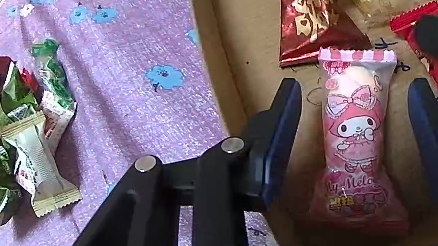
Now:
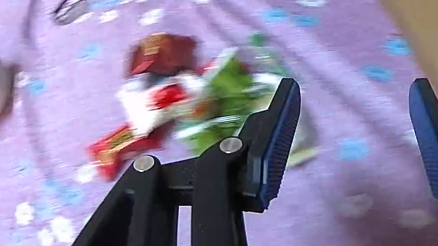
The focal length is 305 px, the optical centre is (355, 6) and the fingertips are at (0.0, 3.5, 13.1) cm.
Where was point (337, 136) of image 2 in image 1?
[97, 176]
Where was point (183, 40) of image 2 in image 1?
out of view
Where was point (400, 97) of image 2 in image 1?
[189, 113]
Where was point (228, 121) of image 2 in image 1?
[1, 153]
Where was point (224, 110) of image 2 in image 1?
[1, 140]
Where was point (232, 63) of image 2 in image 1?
[11, 83]
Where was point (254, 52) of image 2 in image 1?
[40, 66]
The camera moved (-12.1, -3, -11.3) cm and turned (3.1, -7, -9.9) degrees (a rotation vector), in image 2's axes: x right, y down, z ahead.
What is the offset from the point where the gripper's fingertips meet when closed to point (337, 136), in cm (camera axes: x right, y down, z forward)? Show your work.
Same point in image 1: (97, 176)
Lens distortion: too large to triangulate
Depth ≈ 22.4 cm
Right of the camera ≈ -1.4 cm
Down from the camera ≈ 10.2 cm
From the fingertips = (right, down, depth) - fingertips = (-1.4, 10.2, 22.4) - (0.0, 3.5, 13.1) = (-1.4, 6.7, 9.3) cm
Would closing now pinch that exact spot? no
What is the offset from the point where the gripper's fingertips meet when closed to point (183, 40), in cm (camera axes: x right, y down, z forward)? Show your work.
Same point in image 1: out of view, so can't triangulate
Depth ≈ 25.4 cm
Right of the camera ≈ -16.2 cm
Down from the camera ≈ 3.2 cm
From the fingertips = (right, down, depth) - fingertips = (-16.2, 3.2, 25.4) - (0.0, 3.5, 13.1) = (-16.2, -0.3, 12.3) cm
Would closing now pinch that exact spot? no
